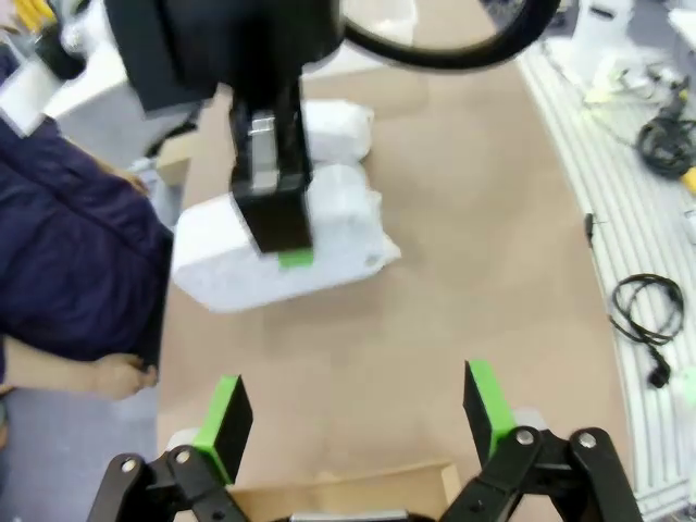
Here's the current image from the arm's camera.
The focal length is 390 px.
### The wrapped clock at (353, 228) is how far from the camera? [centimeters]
about 22.8 centimeters

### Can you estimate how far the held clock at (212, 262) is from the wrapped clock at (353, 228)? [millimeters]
about 88 millimeters

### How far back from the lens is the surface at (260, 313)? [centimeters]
about 50.0 centimeters

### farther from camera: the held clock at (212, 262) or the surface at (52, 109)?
the surface at (52, 109)

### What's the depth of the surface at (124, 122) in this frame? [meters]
about 2.226 meters

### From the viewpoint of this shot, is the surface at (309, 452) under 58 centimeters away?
yes

